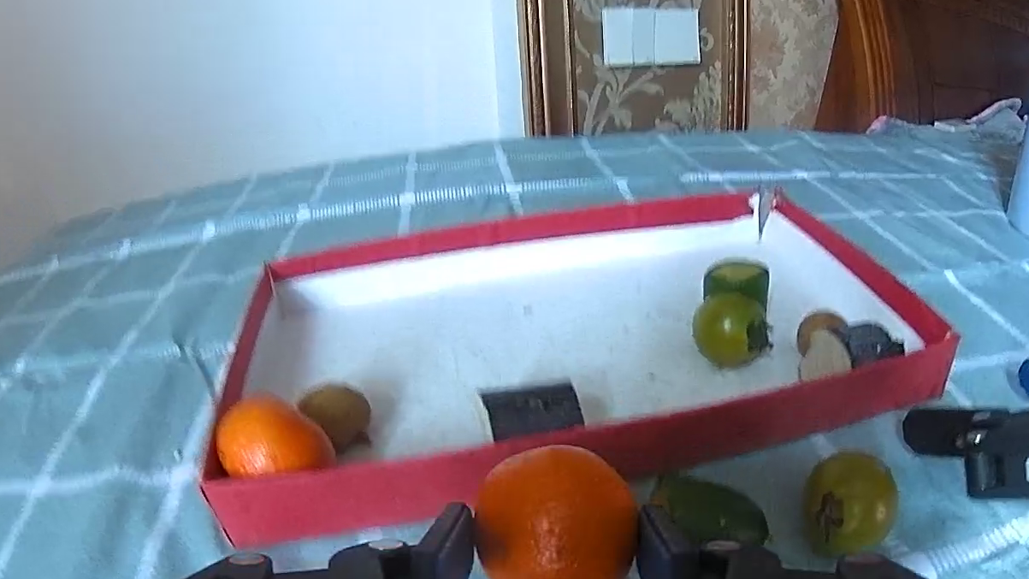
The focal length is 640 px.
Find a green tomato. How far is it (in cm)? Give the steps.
Position in the image: (728, 324)
Edges: (722, 292), (738, 366)
Apparent span = √((738 − 722)² + (366 − 292)²) = 76 px
True span ≈ 3.4 cm
Depth = focal length × true span / apparent span = 640 × 3.4 / 76 = 28.6 cm
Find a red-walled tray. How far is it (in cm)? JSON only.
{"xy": [434, 320], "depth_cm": 32.8}
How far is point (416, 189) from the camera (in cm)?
53.6
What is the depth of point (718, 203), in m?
0.39
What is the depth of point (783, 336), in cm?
30.9
